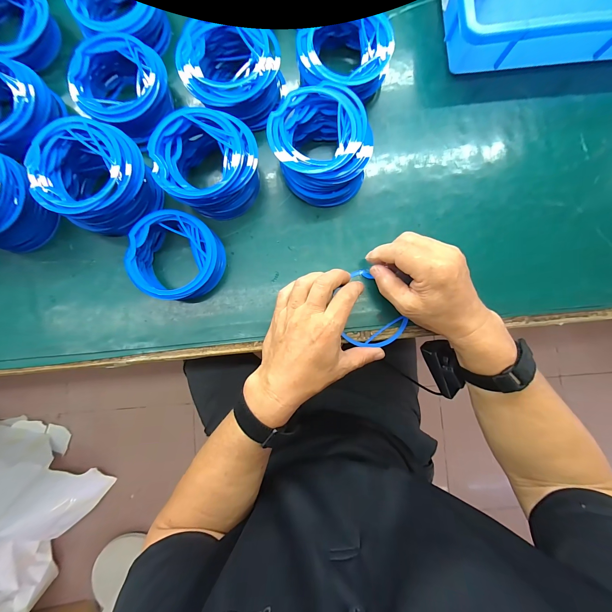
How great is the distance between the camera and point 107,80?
0.330m

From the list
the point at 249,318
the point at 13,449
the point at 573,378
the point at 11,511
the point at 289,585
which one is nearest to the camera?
the point at 289,585

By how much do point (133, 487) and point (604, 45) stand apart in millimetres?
1639

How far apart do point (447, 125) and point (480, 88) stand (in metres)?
0.069

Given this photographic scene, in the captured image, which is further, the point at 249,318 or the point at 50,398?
the point at 50,398

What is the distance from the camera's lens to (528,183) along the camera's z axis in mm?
332

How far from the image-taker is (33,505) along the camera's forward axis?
890mm

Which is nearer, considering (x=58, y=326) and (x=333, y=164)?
(x=333, y=164)

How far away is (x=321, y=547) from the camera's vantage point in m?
0.225

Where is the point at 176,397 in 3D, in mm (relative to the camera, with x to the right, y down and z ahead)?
(-535, 378, 1099)

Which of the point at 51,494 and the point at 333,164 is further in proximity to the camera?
the point at 51,494

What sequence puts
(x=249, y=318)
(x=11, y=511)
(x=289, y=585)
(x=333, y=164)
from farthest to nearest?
(x=11, y=511) > (x=249, y=318) > (x=333, y=164) > (x=289, y=585)

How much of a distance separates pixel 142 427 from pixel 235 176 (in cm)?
115.7

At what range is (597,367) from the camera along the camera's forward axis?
121.7 centimetres

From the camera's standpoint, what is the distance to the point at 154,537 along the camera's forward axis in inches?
10.78

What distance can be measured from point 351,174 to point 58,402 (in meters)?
1.387

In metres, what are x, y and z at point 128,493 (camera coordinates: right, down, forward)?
(-0.705, 0.747, 1.060)

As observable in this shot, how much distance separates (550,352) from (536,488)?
1060 millimetres

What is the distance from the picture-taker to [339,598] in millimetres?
185

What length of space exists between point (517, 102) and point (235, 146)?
36.2cm

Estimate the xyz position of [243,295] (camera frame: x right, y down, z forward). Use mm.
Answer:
(-76, -13, 324)

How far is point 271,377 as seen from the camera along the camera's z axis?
0.276 metres

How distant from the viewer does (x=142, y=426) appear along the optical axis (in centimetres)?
106.7
